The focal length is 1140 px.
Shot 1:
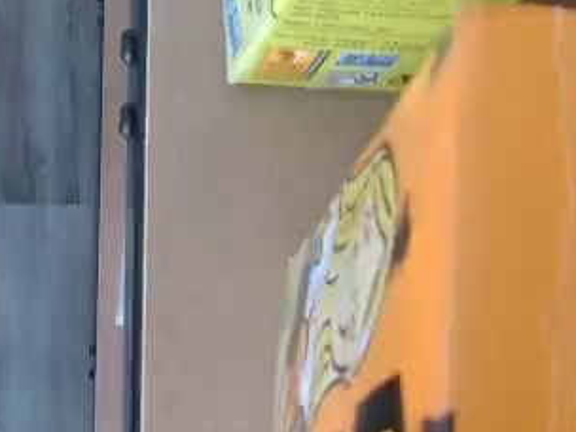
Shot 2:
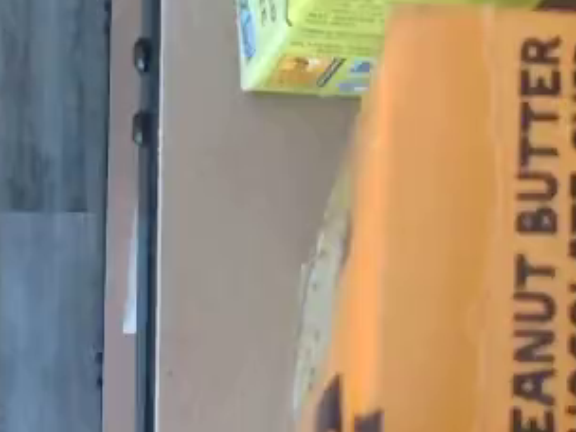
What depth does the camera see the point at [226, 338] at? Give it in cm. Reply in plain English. The point at [226, 338] is at a depth of 26.6 cm.
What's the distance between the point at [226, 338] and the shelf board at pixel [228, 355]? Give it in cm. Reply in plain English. The segment joining the point at [226, 338] and the shelf board at pixel [228, 355] has a length of 0.4 cm.
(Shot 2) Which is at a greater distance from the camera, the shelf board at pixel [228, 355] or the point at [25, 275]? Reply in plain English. Depth comparison of the shelf board at pixel [228, 355] and the point at [25, 275]: the farther is the point at [25, 275].
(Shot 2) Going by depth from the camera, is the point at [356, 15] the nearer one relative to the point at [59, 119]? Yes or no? Yes
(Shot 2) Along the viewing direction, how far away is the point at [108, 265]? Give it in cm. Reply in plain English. As far as I can tell, the point at [108, 265] is 91.5 cm from the camera.
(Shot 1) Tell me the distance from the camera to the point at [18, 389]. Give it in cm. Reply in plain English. Measured from the camera, the point at [18, 389] is 94.4 cm away.
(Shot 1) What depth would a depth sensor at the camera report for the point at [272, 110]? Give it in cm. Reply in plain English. In camera coordinates, the point at [272, 110] has a depth of 28.0 cm.
